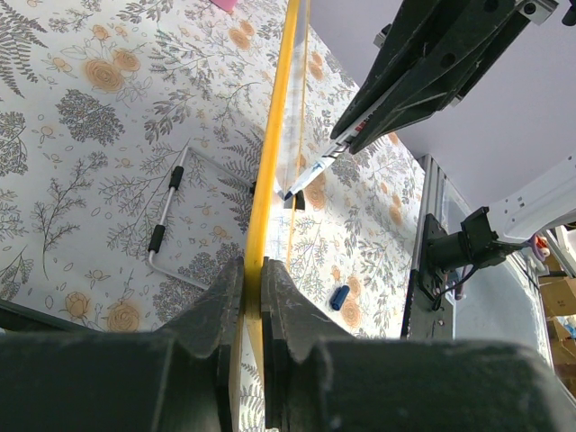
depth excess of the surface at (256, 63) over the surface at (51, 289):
313 millimetres
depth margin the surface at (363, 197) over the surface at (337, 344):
632 millimetres
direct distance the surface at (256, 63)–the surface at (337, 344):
616 millimetres
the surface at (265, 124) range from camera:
552 millimetres
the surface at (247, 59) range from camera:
582 millimetres
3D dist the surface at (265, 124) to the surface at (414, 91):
329 millimetres
